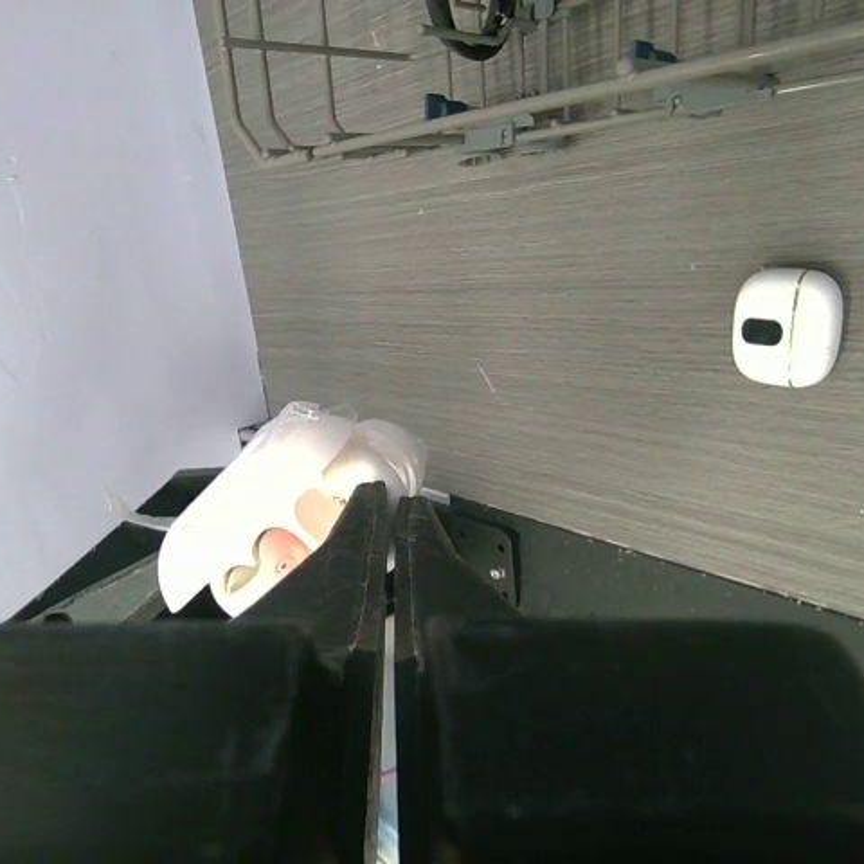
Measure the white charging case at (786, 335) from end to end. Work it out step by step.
Actual span ≈ 5.2 cm
Edges: (782, 385), (792, 268)
Apparent span = √((792 - 782)² + (385 - 268)²) = 117 px
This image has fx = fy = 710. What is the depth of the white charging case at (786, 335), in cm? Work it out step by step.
Distance = focal length × actual span / apparent span = 710 × 5.2 / 117 = 31.6 cm
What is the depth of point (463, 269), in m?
0.477
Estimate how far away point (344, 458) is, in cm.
15.6
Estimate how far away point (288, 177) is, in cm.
59.6
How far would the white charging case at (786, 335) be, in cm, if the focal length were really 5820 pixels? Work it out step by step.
Distance = focal length × actual span / apparent span = 5820 × 5.2 / 117 = 258.7 cm
